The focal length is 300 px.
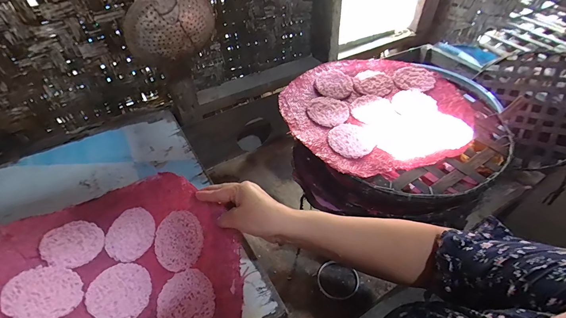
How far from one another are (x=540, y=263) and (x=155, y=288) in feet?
1.40

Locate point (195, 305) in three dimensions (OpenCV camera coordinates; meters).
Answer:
(-0.111, 0.187, 0.377)

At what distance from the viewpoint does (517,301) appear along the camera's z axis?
243 millimetres

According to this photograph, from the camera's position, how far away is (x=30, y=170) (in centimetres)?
56.9

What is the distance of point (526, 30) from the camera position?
1083mm

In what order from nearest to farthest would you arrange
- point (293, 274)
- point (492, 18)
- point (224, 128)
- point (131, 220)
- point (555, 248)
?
point (555, 248) < point (131, 220) < point (293, 274) < point (224, 128) < point (492, 18)

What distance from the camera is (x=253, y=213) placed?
35.6 centimetres

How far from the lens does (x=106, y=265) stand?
42.1 cm

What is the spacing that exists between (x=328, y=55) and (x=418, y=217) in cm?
68.7

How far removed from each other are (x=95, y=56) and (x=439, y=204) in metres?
0.81

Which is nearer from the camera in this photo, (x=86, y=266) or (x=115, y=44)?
(x=86, y=266)

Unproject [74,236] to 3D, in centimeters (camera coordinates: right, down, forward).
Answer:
(-31.0, 11.6, 44.0)

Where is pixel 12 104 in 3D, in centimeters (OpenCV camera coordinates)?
(-63.5, -12.8, 69.4)

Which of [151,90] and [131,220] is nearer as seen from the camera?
[131,220]

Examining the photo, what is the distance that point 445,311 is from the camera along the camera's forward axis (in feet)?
0.98

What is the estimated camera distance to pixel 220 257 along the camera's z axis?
0.39m

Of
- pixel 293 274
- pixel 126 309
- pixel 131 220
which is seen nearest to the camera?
pixel 126 309

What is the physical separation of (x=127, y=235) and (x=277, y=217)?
0.25 metres

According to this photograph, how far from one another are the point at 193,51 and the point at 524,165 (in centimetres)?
90.3

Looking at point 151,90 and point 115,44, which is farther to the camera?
point 151,90

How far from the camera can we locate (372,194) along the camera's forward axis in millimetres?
453

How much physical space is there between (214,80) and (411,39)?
33.08 inches

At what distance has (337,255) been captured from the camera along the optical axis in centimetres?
36.0
